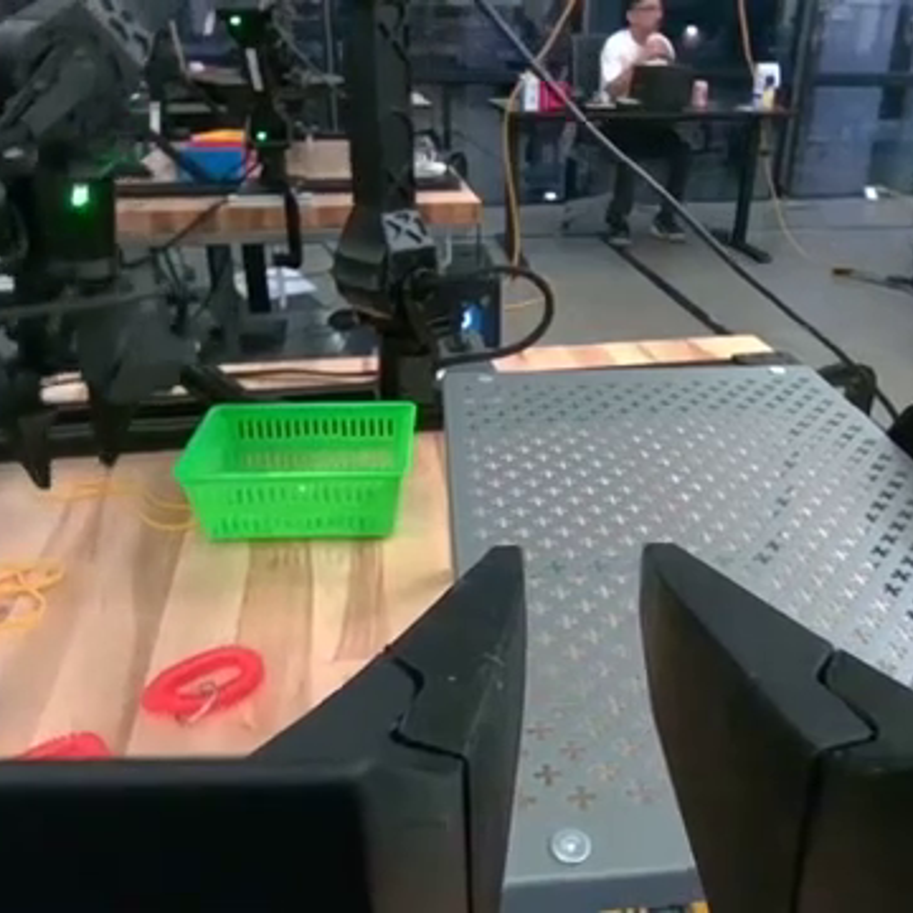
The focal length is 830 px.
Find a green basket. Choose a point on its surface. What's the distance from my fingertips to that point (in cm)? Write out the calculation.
Where the fingertips would meet: at (602, 593), depth ≈ 10.9 cm
Green basket: at (341, 442), depth ≈ 63.6 cm
Forward = object depth - fingertip depth = 63.6 - 10.9 = 52.7 cm
Right of the fingertips ≈ -15.0 cm
Down from the fingertips ≈ -2.7 cm
Total distance = √(forward² + right² + down²) = √(52.7² + (-15.0)² + (-2.7)²) = 54.9 cm
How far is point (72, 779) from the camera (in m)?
0.03
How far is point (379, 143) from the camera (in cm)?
60.2
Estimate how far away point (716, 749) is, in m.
0.08
